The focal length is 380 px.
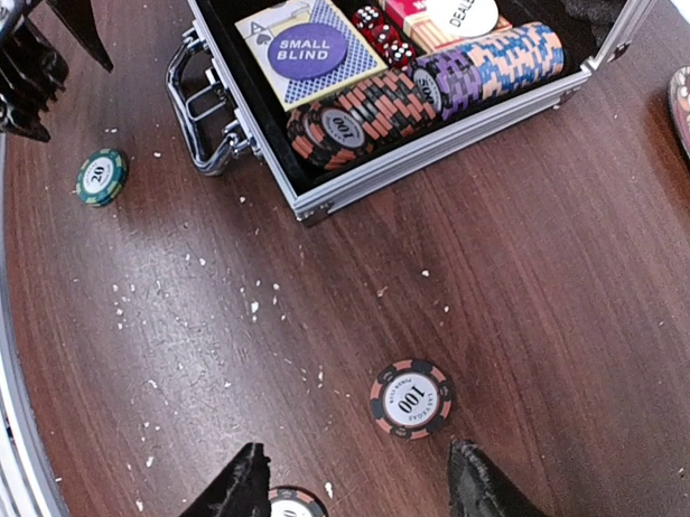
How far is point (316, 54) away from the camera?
196 millimetres

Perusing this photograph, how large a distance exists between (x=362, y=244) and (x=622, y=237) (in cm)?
16.5

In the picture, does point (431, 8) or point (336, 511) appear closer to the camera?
point (336, 511)

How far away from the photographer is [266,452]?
0.177 m

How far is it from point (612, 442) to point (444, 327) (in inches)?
5.13

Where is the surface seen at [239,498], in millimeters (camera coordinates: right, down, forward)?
(-23, 51, 68)

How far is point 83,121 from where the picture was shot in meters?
0.232

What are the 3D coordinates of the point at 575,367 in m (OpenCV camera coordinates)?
(0.128, 0.061, 0.179)

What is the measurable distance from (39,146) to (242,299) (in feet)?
0.745

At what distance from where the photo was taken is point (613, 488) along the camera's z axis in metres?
0.159

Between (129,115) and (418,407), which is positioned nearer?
(418,407)

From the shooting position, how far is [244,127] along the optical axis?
0.606ft

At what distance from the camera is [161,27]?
0.250 m

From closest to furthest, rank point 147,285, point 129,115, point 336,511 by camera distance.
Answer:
point 336,511 < point 147,285 < point 129,115

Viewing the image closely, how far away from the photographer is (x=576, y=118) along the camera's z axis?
0.215 meters

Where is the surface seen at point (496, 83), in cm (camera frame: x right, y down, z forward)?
(8.2, -9.5, 18.0)

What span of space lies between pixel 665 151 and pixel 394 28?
0.221 m

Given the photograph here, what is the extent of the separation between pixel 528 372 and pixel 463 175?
116 mm

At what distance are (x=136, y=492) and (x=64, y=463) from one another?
0.196ft

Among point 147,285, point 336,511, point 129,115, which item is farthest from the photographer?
point 129,115

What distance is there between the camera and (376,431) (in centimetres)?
17.8

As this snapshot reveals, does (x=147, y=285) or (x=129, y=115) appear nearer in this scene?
(x=147, y=285)

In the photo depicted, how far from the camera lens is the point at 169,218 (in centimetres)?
20.9
